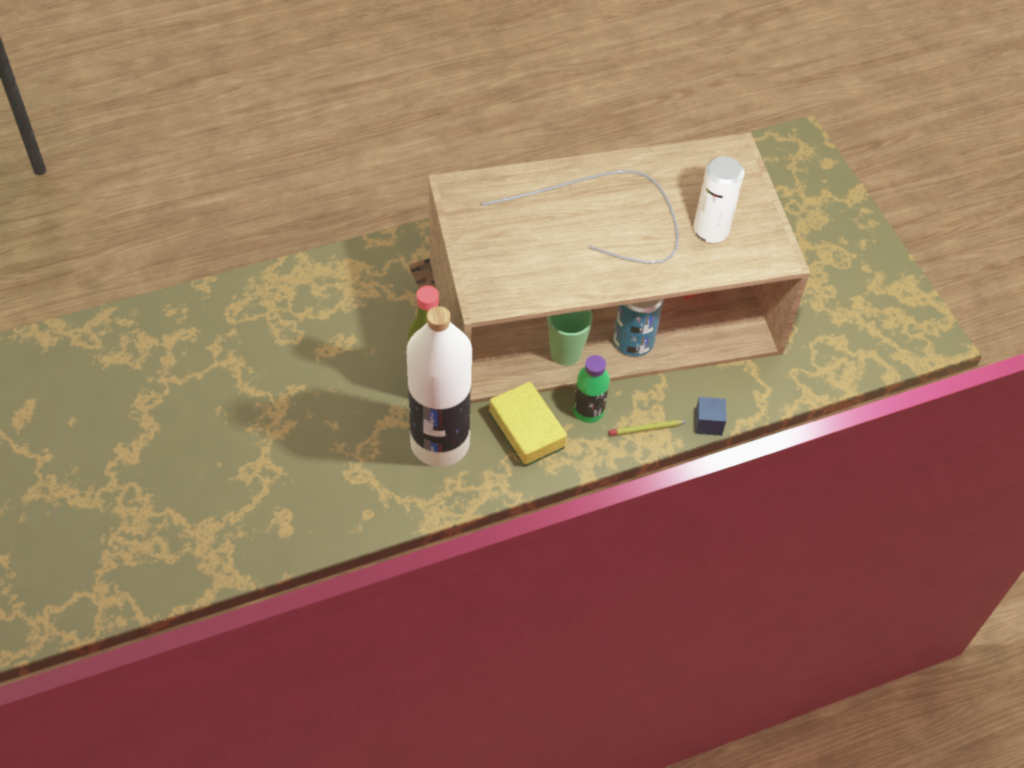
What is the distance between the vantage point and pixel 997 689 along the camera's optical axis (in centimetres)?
254.8

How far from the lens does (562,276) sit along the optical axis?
79.36 inches

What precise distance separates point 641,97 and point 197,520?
1805mm

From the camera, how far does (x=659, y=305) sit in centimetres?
208.8

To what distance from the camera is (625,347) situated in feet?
7.092

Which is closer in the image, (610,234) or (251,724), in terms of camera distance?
(251,724)

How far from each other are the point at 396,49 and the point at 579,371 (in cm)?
163.7

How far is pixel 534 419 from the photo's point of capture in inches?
81.65

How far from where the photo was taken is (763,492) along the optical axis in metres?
1.648

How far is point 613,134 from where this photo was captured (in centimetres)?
330.3

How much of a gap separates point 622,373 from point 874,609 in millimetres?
536

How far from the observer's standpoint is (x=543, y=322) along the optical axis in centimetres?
221.1

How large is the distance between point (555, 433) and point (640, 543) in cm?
45.1

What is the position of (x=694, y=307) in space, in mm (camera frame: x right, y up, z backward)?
(292, 122, -2239)

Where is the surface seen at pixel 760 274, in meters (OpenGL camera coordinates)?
(0.361, 0.159, -2.031)

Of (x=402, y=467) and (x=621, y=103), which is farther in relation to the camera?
(x=621, y=103)

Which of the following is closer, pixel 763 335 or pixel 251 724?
pixel 251 724

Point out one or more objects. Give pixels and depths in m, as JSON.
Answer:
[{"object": "cube", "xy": [710, 416], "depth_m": 2.085}]
